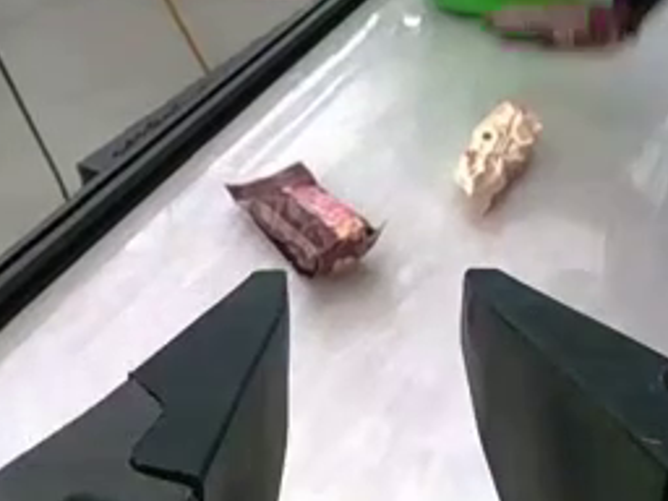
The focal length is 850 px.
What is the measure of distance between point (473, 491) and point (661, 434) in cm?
22.4

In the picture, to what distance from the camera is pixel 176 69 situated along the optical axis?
251.5cm

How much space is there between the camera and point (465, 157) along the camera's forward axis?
40.5 centimetres

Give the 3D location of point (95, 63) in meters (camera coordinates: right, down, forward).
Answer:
(-0.764, -0.596, 2.631)

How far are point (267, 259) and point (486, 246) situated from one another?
0.324 feet

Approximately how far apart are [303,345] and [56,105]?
230.3 centimetres

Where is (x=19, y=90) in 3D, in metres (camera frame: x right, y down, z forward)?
(-0.986, -0.502, 2.575)

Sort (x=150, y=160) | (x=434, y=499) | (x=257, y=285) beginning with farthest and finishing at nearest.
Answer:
(x=150, y=160)
(x=434, y=499)
(x=257, y=285)

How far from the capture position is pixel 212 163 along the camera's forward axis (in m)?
0.467

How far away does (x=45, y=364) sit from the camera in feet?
1.167

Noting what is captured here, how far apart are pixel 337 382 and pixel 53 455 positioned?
0.267 metres

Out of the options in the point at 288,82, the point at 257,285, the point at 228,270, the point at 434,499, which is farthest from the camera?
the point at 288,82

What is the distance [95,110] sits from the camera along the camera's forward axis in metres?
2.374

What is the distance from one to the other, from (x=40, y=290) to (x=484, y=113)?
25.1cm

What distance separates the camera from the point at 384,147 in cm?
45.4

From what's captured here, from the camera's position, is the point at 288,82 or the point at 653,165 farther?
the point at 288,82

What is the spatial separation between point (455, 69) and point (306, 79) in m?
0.093

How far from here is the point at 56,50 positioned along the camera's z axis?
9.141ft

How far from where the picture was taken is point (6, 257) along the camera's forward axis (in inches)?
15.61

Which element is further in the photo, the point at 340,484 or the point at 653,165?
the point at 653,165

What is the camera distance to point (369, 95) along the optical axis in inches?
19.79

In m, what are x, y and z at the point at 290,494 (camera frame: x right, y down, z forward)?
(-0.015, 0.081, 0.289)

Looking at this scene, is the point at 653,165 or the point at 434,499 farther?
the point at 653,165
